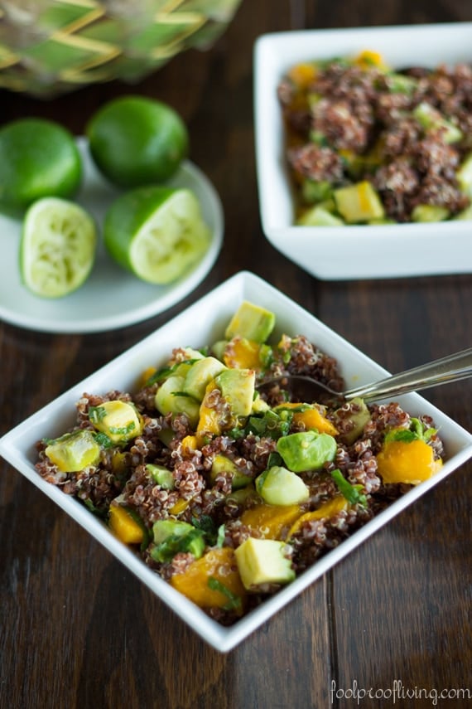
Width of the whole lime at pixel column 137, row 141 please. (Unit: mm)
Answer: 51
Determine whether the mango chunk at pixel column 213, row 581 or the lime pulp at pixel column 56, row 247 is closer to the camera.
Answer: mango chunk
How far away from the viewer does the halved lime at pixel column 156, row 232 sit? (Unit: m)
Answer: 0.59
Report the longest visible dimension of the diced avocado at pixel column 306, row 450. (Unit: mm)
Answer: 22
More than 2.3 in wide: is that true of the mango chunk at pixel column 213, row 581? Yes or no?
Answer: no
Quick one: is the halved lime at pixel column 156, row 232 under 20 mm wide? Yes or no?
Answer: no
